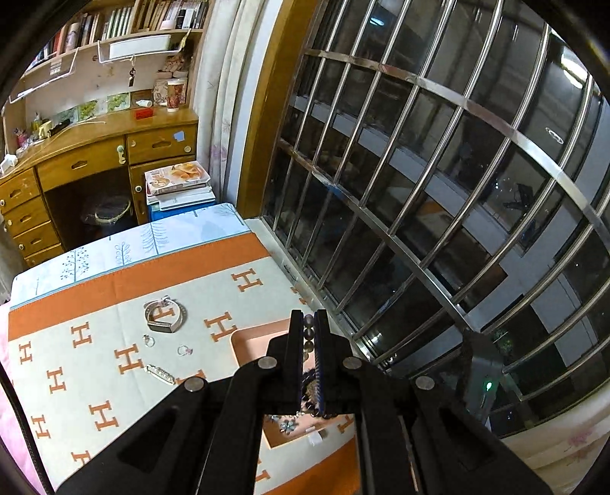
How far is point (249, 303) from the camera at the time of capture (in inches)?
16.03

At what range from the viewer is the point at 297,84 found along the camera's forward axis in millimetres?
675

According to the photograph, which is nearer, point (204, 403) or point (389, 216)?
point (204, 403)

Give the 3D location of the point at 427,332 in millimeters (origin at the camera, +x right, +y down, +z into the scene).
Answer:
(333, 200, 547)

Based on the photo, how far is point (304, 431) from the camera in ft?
0.906

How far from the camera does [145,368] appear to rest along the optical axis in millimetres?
271

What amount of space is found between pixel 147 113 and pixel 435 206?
4.045 feet

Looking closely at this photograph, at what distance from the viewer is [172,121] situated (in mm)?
777

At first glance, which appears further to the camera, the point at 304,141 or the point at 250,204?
the point at 250,204

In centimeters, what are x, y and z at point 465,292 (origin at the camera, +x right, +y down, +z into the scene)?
(36.9, 7.7, 44.1)

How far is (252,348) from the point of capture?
1.148ft

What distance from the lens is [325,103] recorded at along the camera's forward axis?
24.43 inches

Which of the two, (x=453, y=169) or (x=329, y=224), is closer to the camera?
(x=453, y=169)

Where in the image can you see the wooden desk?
(95, 152)

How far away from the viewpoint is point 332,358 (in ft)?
0.277

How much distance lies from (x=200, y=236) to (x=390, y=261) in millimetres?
476

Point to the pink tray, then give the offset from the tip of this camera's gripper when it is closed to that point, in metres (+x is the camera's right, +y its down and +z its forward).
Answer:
(252, 345), offset (-0.083, 0.105, 0.223)

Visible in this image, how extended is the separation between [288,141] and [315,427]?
89.0cm

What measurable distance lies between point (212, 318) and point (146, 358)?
13.6 cm
